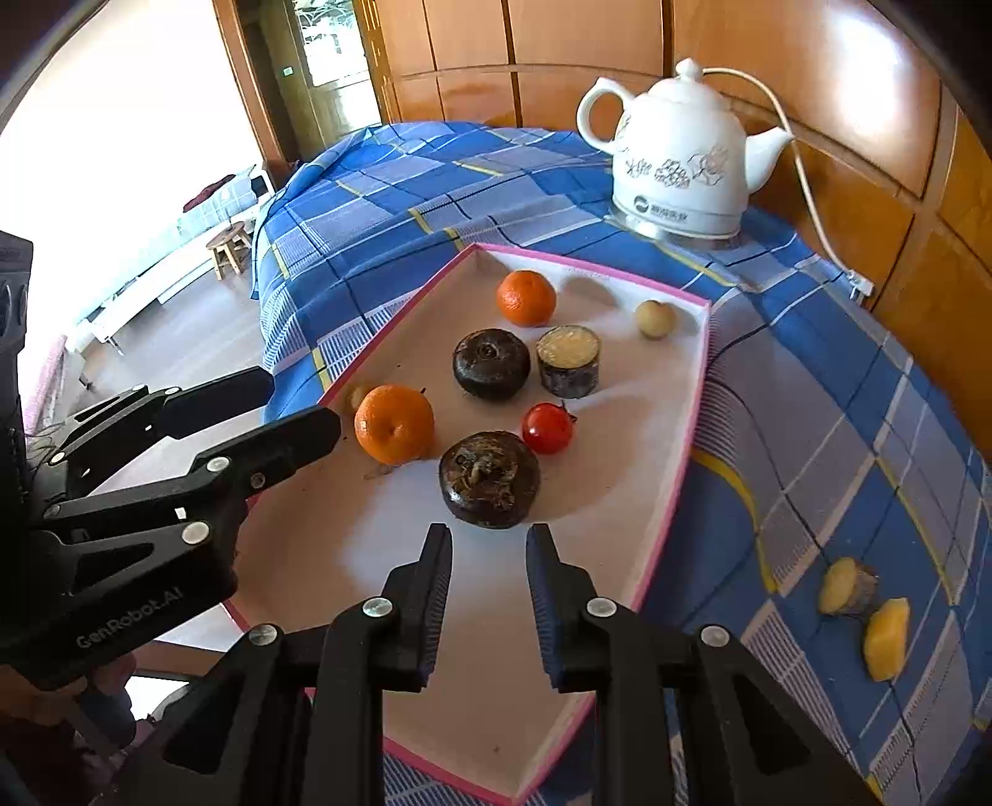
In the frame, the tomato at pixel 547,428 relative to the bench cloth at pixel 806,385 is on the left.
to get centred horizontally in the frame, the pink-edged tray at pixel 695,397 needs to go left.
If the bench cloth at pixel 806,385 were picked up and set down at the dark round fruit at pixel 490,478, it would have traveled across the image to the left.
